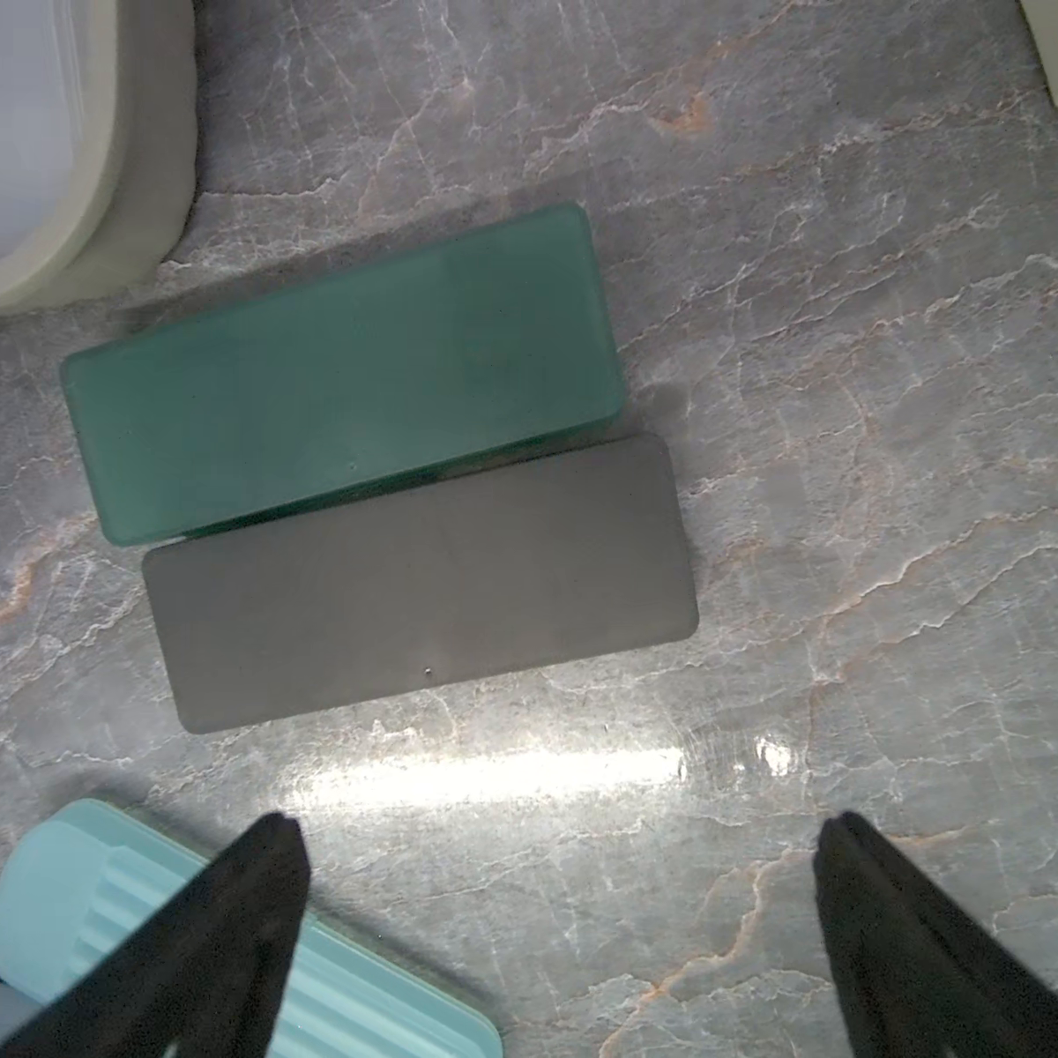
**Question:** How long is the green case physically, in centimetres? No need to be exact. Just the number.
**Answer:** 19

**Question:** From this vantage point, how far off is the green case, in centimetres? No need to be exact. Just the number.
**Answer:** 20

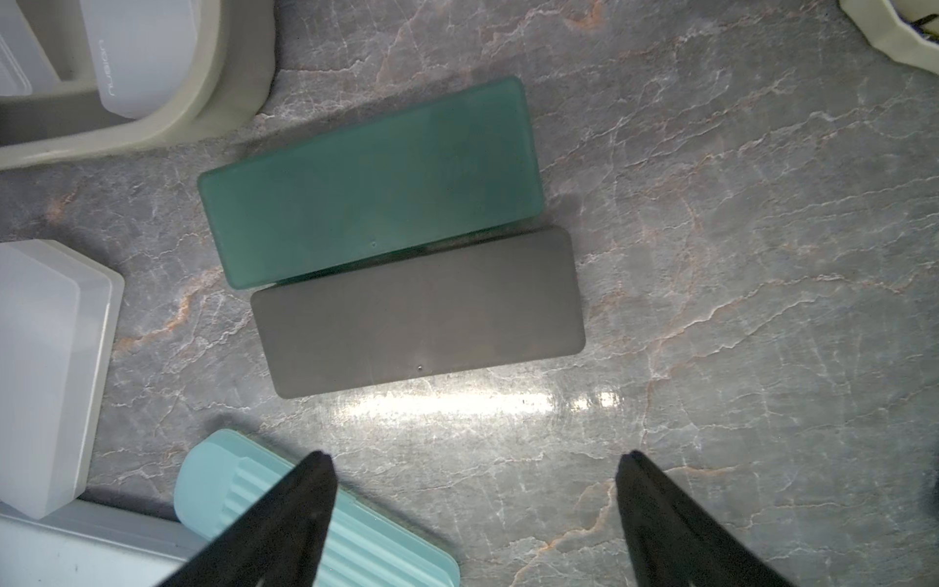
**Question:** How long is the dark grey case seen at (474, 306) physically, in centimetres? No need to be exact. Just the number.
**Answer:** 19

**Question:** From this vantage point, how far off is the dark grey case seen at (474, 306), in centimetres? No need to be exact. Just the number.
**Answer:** 18

